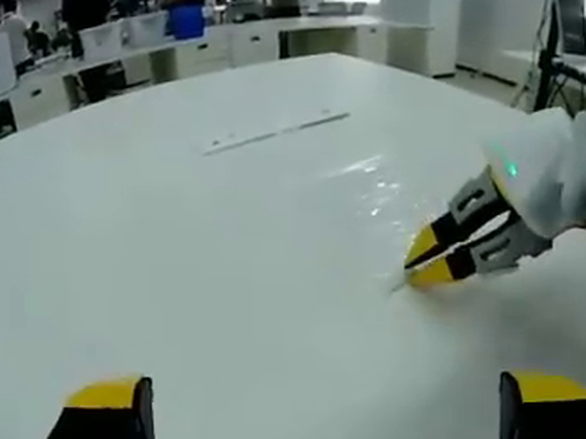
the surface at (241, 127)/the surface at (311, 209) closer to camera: the surface at (311, 209)
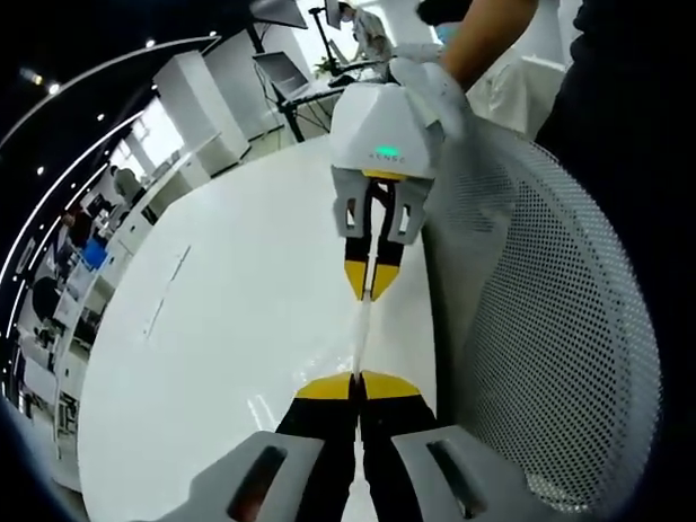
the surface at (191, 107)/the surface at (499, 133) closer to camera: the surface at (499, 133)
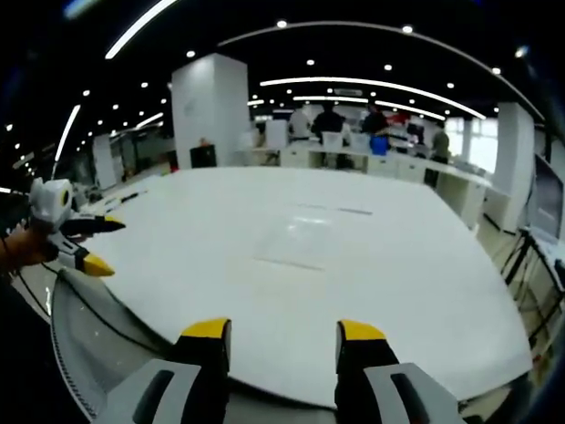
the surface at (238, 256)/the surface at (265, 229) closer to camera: the surface at (238, 256)
